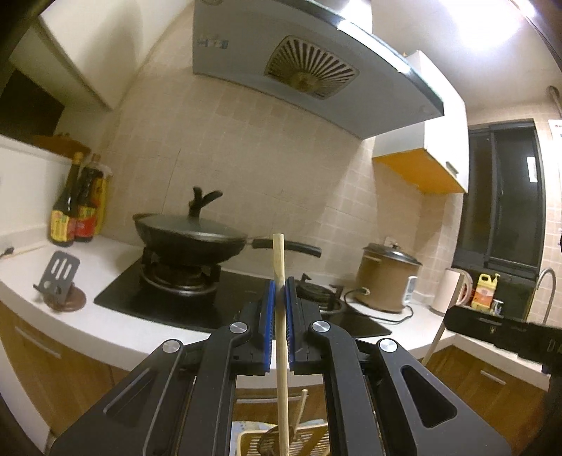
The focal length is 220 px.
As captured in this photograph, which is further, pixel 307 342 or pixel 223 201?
pixel 223 201

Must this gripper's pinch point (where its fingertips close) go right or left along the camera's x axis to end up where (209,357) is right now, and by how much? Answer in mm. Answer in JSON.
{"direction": "left", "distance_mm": 24}

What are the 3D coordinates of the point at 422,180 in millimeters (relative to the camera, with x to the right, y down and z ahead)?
(823, -305, 1039)

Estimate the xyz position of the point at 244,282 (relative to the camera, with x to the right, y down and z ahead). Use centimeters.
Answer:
(-11.7, 16.3, 68.2)

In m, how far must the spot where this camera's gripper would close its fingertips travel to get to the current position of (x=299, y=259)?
0.826

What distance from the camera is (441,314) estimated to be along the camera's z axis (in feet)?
2.598

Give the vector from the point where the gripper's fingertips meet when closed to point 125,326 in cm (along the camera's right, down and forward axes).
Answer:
(-24.7, 11.5, 12.2)

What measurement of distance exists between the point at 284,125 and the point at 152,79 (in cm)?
63.3

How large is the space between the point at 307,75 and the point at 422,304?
4.093ft

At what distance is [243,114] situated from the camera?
78.6 cm

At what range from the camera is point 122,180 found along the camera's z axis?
655mm

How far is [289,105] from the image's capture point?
2.772 ft

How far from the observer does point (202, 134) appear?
2.443 feet

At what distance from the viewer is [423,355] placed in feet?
1.519

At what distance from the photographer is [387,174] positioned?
1072 millimetres

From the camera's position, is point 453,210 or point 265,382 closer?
point 265,382

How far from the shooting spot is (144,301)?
0.350m

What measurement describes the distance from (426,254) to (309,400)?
1.161 metres

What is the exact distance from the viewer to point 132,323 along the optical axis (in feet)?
0.887

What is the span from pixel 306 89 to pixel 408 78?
0.376 m

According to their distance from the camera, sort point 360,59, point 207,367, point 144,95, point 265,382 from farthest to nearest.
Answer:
1. point 144,95
2. point 360,59
3. point 265,382
4. point 207,367

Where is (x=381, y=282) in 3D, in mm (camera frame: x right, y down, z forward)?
(380, 188, 739)

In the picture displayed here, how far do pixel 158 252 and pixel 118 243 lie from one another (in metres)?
0.364

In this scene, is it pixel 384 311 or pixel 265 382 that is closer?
pixel 265 382

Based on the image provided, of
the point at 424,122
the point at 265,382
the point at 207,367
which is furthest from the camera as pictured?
the point at 424,122

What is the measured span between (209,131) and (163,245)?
0.542 meters

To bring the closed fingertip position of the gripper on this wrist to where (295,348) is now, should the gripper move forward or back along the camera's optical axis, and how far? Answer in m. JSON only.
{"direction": "back", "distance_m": 0.061}
